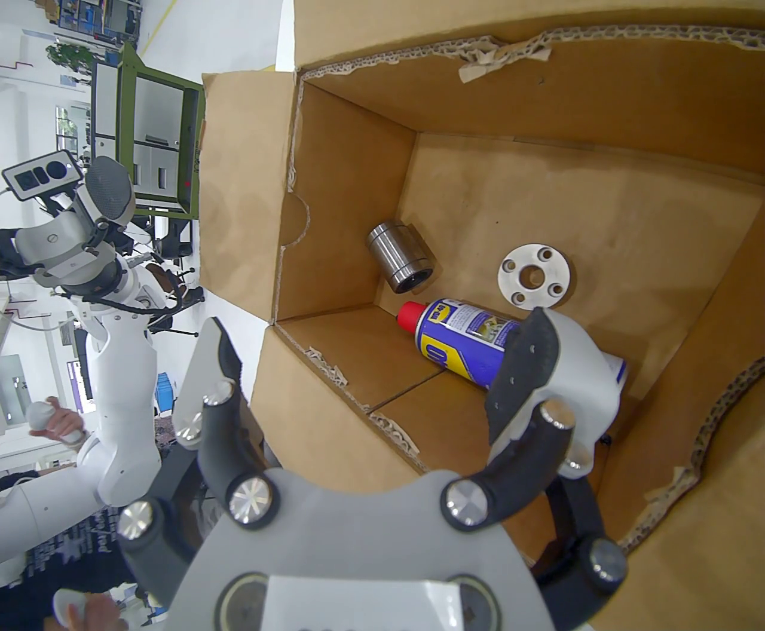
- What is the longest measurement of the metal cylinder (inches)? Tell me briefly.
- That's around 3.2in.
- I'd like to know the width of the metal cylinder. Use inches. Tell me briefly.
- It measures about 1.9in.
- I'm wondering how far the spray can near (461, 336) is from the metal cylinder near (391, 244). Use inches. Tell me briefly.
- Around 5.1in, point to point.
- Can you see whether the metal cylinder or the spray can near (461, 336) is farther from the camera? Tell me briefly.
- The farther one is the metal cylinder.
